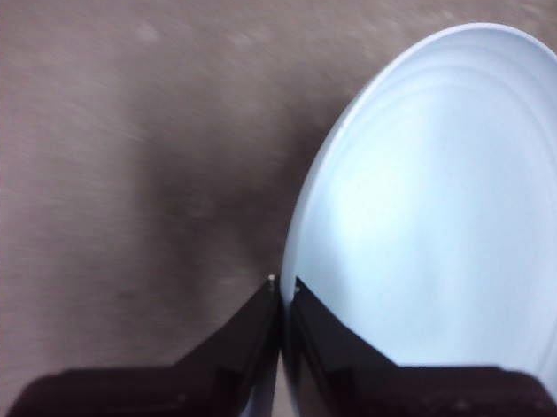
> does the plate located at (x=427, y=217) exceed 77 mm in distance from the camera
Yes.
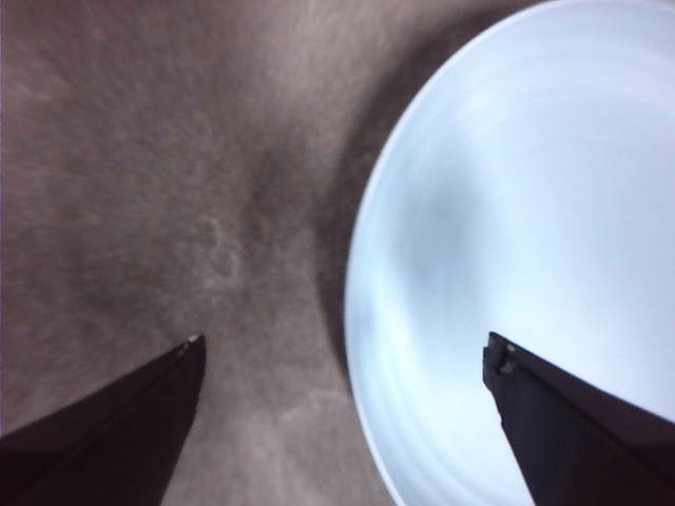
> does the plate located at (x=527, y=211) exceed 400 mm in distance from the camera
No.
